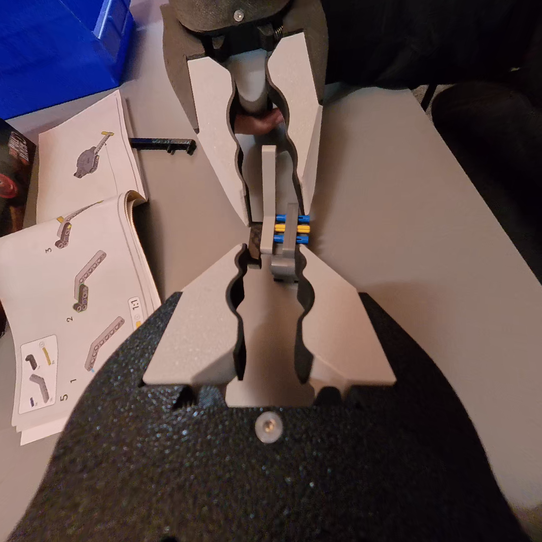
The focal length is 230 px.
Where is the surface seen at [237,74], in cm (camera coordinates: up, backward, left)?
(13.6, -15.7, 2.3)

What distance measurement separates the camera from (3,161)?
25.8cm

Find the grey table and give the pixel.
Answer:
(381, 205)

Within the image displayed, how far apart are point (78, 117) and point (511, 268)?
49.0 cm

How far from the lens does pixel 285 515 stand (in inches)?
1.53

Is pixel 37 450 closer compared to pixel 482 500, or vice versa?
pixel 482 500

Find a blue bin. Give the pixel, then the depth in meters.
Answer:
[58,44], 0.272 meters

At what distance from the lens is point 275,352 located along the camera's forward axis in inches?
6.35

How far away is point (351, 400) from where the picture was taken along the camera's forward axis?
0.210 feet

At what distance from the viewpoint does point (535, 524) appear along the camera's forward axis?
0.11 metres

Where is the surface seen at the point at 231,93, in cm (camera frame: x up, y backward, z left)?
(10.7, -13.8, 2.4)

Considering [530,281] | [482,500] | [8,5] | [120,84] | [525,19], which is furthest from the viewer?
[120,84]

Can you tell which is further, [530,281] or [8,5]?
[8,5]

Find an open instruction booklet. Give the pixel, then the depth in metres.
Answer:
(73,293), 0.191 metres

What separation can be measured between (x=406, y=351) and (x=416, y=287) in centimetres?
10.9

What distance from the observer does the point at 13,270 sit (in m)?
0.19

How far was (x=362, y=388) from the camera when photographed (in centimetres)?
6.2

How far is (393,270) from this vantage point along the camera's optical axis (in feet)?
0.55

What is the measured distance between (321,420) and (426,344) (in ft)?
0.43

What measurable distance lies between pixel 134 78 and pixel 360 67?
0.31 metres
